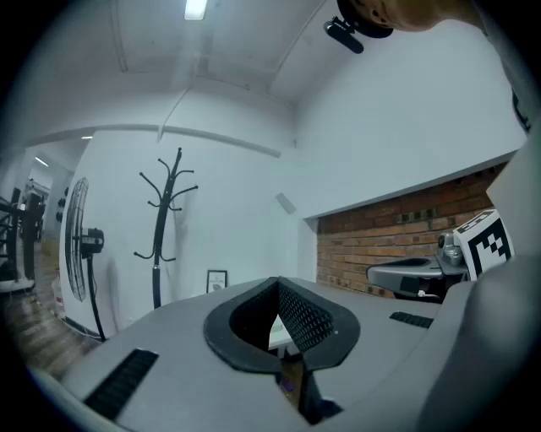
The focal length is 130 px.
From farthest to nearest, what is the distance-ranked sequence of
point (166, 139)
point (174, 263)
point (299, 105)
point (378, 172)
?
point (299, 105) > point (166, 139) > point (174, 263) > point (378, 172)

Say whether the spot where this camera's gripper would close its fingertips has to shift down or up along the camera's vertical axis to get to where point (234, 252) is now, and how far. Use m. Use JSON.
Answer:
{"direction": "down", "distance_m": 0.253}

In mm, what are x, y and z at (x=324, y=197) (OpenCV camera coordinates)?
(379, -132, 921)

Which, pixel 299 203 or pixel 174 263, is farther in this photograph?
pixel 299 203

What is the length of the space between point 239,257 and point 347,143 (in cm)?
119.9

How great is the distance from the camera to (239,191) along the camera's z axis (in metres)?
1.115

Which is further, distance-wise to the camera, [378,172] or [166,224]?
[166,224]

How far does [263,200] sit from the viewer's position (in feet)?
3.906

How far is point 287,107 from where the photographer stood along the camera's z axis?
1541mm

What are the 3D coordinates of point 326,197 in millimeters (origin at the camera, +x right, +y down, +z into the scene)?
(389, -129, 899)

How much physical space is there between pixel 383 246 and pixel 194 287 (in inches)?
51.76

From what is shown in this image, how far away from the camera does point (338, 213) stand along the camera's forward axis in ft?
3.117

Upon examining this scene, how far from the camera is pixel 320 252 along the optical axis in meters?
1.065

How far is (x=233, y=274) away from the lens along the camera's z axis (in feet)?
3.147

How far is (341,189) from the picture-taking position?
78.8cm

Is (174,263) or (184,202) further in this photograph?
(184,202)

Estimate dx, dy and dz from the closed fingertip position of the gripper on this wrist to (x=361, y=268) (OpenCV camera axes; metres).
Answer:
(0.556, 0.292, 0.587)

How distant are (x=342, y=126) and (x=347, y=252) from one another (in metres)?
0.952

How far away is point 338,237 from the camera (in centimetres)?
91.9

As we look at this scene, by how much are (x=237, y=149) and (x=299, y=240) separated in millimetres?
1061

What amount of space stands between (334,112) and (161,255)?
1684 mm

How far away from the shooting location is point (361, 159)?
65.9cm

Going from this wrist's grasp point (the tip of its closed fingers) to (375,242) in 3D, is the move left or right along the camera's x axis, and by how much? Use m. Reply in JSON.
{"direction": "right", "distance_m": 0.607}

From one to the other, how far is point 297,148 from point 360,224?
105.5 cm

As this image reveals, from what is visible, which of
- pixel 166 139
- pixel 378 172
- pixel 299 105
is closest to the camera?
pixel 378 172

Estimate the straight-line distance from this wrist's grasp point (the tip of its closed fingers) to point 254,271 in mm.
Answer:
1027

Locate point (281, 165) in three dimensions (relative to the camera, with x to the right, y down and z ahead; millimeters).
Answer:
(84, -512, 1266)
